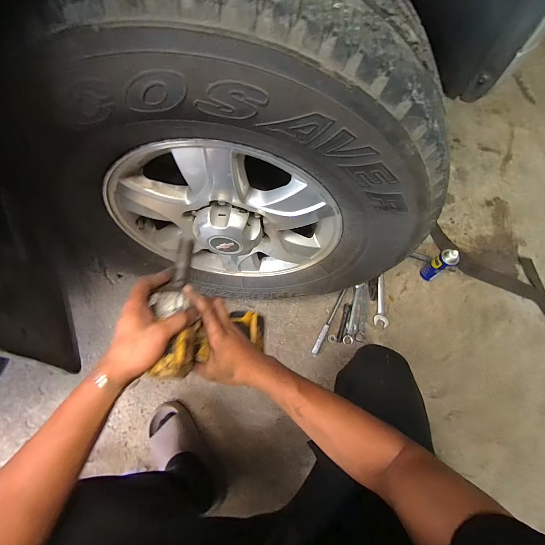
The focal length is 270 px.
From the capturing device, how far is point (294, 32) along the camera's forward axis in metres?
0.21

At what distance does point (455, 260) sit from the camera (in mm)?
794

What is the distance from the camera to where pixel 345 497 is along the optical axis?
16.34 inches

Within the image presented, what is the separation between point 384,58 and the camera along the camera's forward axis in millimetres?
238

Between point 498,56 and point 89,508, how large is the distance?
2.935 ft

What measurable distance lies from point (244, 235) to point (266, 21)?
317 mm

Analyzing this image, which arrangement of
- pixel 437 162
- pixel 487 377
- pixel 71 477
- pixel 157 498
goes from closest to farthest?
pixel 71 477
pixel 437 162
pixel 157 498
pixel 487 377

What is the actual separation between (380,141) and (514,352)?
933mm

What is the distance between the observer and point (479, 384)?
0.81m

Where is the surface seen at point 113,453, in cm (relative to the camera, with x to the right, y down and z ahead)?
(-44.0, 50.2, 74.9)

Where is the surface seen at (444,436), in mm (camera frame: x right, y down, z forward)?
(479, 459, 756)

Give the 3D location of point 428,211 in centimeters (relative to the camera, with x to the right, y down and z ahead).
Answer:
(22.7, -8.9, 39.5)

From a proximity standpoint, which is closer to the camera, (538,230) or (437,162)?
(437,162)

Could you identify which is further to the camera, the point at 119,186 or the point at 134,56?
the point at 119,186

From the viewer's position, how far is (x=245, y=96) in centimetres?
24.8

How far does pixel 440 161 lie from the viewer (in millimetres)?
325

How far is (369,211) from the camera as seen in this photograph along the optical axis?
389 millimetres

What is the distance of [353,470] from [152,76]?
0.52 m

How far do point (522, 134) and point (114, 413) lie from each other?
6.198 feet

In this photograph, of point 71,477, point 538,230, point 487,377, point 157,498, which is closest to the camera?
point 71,477

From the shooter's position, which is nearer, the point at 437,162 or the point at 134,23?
the point at 134,23

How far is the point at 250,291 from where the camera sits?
0.77 m

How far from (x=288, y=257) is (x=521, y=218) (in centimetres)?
99.0
